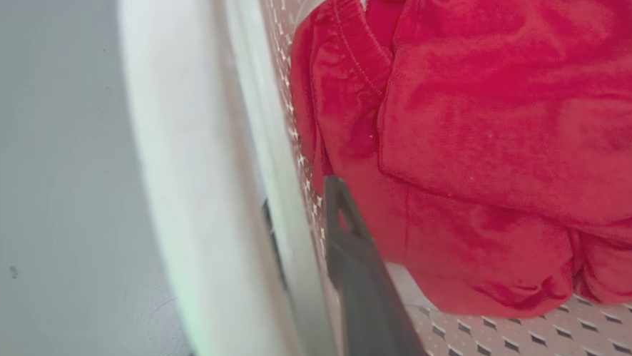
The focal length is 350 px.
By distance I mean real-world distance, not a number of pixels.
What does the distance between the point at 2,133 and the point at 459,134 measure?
17.25 inches

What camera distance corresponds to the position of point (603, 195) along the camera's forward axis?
15.6 centimetres

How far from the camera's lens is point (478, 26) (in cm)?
18.2

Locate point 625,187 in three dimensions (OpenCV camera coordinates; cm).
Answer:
(14.1, 0.4, 15.4)

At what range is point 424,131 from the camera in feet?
0.577

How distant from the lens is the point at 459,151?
0.561ft

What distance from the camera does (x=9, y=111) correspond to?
346 mm

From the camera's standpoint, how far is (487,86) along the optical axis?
0.573ft

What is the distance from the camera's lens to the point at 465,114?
17.2 cm

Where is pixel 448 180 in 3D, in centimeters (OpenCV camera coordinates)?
(6.6, 0.1, 17.4)

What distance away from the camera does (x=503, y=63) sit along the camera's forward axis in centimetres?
17.4

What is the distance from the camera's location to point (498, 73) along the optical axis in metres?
0.174

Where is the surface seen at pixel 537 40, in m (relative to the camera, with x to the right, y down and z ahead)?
(0.114, -0.071, 0.173)
